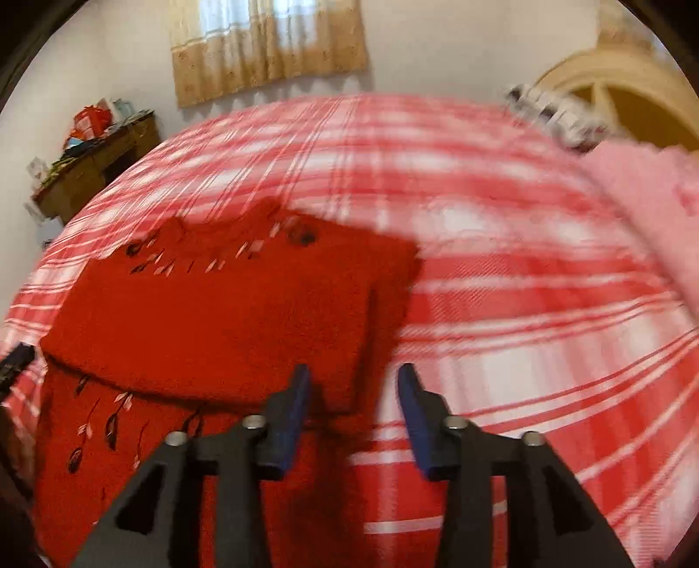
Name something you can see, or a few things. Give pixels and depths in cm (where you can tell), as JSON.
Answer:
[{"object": "red knitted sweater", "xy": [209, 314], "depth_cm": 17.7}, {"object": "pink cloth", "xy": [646, 196]}]

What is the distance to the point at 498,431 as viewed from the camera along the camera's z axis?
129mm

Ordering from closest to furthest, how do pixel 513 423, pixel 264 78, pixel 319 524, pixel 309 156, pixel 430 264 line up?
pixel 319 524 < pixel 513 423 < pixel 430 264 < pixel 309 156 < pixel 264 78

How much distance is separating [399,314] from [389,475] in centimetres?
11.1

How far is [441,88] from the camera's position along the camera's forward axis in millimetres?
1455

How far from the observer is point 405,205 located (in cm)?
28.2

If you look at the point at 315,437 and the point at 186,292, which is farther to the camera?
the point at 186,292

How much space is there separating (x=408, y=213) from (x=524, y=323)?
0.535 feet

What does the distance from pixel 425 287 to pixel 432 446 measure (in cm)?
15.1

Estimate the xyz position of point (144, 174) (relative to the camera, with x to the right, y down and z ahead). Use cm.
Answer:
(-58.8, -36.1, 52.2)

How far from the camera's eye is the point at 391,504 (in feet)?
0.365

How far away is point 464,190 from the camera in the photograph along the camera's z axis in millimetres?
306

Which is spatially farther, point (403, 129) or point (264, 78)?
point (264, 78)

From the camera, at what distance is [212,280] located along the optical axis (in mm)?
206

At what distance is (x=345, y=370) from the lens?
0.462 feet

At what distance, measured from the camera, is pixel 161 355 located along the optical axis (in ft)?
0.511

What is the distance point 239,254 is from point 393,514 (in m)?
0.242

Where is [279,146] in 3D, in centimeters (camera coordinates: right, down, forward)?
(-14.5, -30.8, 45.3)
